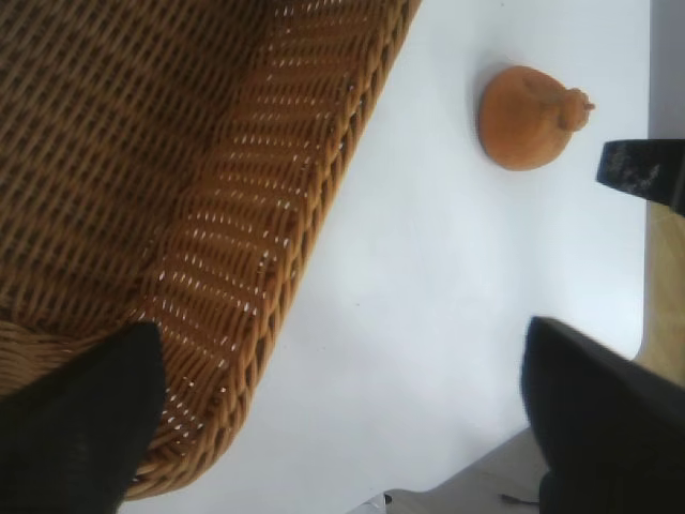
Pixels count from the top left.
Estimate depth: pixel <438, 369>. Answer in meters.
0.448

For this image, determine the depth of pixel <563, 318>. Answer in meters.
0.568

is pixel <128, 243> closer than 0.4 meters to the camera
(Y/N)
Y.

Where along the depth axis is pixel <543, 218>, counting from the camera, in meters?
0.524

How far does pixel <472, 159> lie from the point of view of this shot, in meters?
0.446

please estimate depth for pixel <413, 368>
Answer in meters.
0.428

